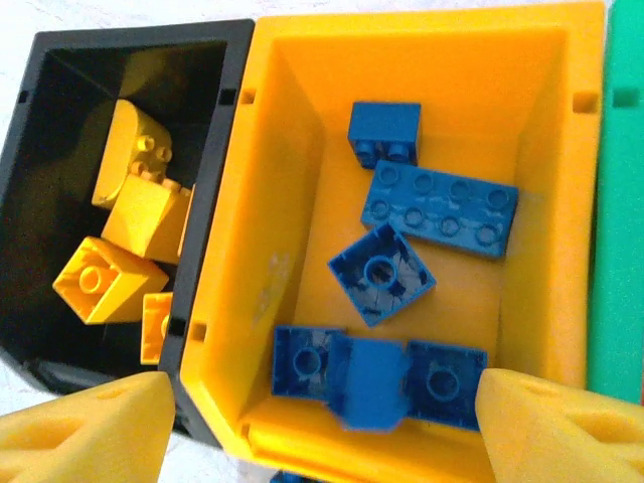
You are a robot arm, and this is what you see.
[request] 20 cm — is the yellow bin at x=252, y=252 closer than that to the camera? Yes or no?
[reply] yes
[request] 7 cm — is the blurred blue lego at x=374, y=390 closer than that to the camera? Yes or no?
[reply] no
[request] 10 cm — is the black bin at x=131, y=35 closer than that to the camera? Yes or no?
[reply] no
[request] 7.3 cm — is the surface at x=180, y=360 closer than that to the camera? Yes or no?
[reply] no
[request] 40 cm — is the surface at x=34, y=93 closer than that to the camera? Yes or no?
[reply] yes
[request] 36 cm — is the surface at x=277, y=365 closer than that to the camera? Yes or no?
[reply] yes
